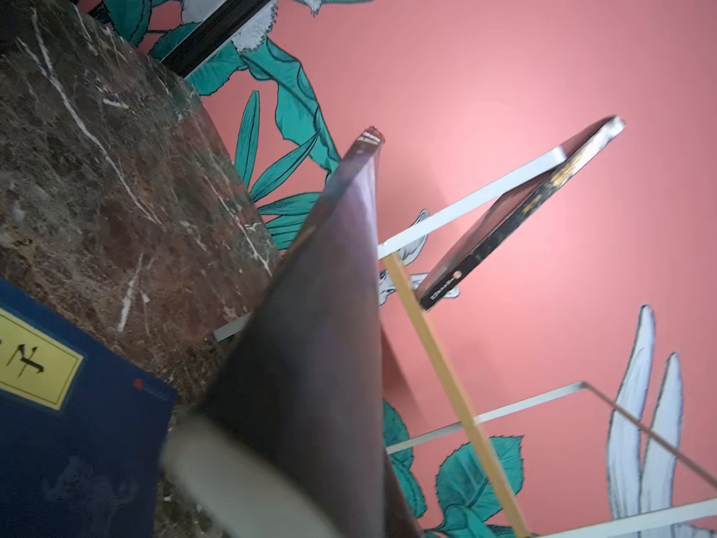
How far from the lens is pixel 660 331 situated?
577 millimetres

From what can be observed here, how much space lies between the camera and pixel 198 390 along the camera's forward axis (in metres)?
0.266

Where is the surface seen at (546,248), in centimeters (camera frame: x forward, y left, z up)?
(57.4, -33.2, 3.3)

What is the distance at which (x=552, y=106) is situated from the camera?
0.546m

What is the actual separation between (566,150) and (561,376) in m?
0.463

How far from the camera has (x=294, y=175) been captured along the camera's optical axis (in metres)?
0.587

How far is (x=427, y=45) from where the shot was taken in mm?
547

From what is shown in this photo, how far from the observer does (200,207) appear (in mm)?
401

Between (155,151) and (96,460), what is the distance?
34.3 centimetres

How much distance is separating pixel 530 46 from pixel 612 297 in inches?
16.75

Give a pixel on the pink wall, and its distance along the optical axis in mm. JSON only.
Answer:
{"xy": [511, 70], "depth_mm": 543}

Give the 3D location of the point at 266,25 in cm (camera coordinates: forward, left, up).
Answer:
(55.8, 17.2, 42.0)

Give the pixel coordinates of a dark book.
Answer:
(314, 349)

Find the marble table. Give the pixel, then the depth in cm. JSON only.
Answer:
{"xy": [68, 162], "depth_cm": 24.3}

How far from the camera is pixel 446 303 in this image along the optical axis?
599 mm

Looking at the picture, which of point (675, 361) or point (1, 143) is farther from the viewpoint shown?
point (675, 361)

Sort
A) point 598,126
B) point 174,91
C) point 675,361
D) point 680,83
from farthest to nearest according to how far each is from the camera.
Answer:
point 675,361, point 680,83, point 174,91, point 598,126

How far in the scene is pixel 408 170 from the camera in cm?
57.4

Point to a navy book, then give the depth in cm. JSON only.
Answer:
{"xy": [22, 443], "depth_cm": 11.9}

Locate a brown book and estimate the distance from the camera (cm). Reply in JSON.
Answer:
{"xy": [511, 219], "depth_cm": 27.6}

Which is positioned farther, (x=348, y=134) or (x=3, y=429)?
(x=348, y=134)

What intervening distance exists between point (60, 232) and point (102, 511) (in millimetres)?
186

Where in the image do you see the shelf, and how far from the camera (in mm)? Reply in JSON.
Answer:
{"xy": [444, 372], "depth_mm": 279}
